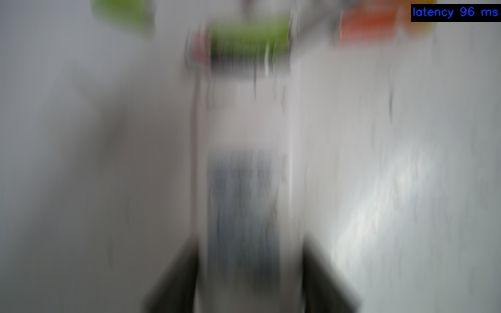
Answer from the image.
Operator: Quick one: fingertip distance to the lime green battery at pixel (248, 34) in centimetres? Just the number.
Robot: 10.7
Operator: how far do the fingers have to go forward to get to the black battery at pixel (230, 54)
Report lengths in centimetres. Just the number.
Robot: 3.5
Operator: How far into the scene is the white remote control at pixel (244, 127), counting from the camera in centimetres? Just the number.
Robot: 8.5
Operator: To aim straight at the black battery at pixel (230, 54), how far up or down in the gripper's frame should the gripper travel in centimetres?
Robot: 8.9 up
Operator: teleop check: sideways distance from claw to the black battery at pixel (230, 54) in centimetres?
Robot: 0.8 to the left
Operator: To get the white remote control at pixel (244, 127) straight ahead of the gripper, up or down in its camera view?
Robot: up
